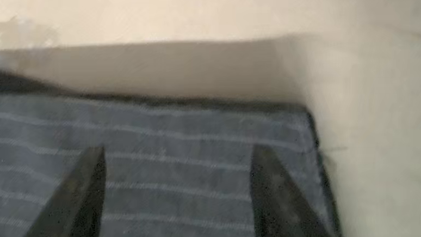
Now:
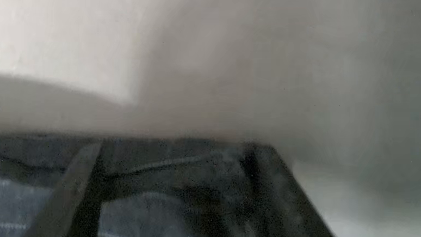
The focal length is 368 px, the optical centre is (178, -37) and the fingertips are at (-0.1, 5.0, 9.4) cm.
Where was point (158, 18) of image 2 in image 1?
[220, 23]
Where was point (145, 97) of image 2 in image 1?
[210, 72]
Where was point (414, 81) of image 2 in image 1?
[372, 65]
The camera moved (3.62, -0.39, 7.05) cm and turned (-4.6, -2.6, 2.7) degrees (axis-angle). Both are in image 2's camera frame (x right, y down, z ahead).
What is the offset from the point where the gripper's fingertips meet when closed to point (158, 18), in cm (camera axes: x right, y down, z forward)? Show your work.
Same point in image 1: (220, 23)
Lens distortion: small
Corrected for the turn = (220, 23) rotated by (4.6, 2.6, -2.7) degrees = (239, -9)
Disparity in x = 239 - 158 = 81 px
Pixels from centre = 239 - 178 = 61 px
Depth = (focal length × move right - pixels from centre × move ahead) / disparity = (368 × 3.62 - 61 × 7.05) / 81 = (1332.16 - 430.05) / 81 = 902.11 / 81 = 11.1 cm
Right of the camera ≈ -0.6 cm
Down from the camera ≈ 1.5 cm
From the fingertips = (right, down, depth) - fingertips = (-0.6, 1.5, 11.1) - (-0.1, 5.0, 9.4) = (-0.5, -3.5, 1.7) cm
Between the fingers? no
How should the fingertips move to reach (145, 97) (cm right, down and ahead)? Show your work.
Same point in image 1: (210, 72)
Lens distortion: small
Corrected for the turn = (210, 72) rotated by (4.6, 2.6, -2.7) degrees = (230, 39)
Disparity in x = 230 - 145 = 85 px
Pixels from centre = 230 - 178 = 52 px
Depth = (focal length × move right - pixels from centre × move ahead) / disparity = (368 × 3.62 - 52 × 7.05) / 85 = (1332.16 - 366.6) / 85 = 965.56 / 85 = 11.4 cm
Right of the camera ≈ -1.0 cm
Down from the camera ≈ 3.8 cm
From the fingertips = (right, down, depth) - fingertips = (-1.0, 3.8, 11.4) - (-0.1, 5.0, 9.4) = (-0.9, -1.2, 2.0) cm
Between the fingers? no
